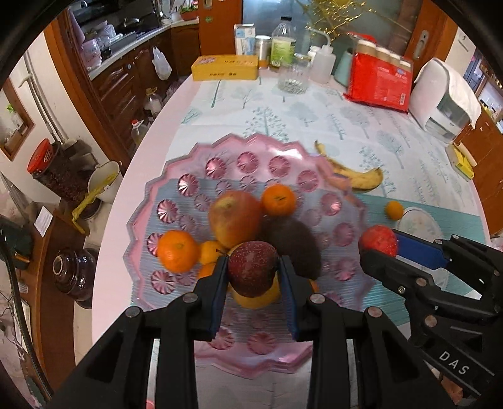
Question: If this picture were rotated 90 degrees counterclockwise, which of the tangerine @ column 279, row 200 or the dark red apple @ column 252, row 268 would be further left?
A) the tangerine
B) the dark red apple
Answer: A

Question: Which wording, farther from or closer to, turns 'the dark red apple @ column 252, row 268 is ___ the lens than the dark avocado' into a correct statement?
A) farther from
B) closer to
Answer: B

